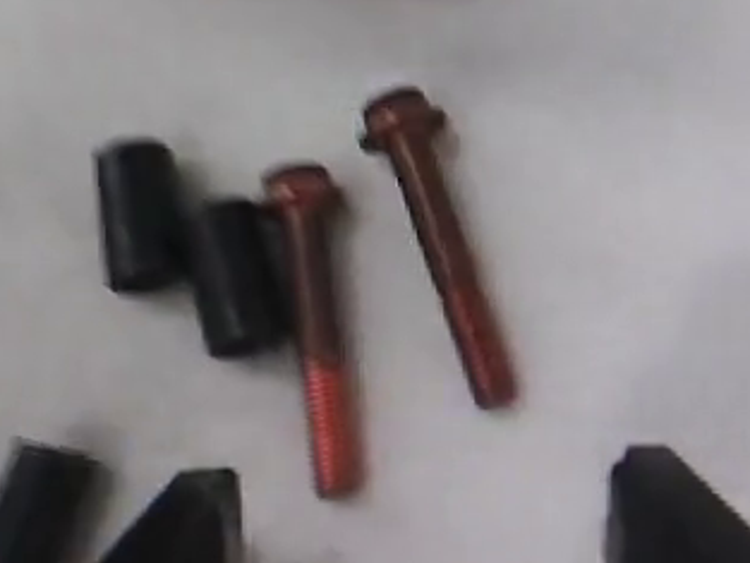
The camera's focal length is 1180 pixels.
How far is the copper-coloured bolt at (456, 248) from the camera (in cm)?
26.1
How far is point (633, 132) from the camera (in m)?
0.259
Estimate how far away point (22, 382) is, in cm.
28.2
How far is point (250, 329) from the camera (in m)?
0.252
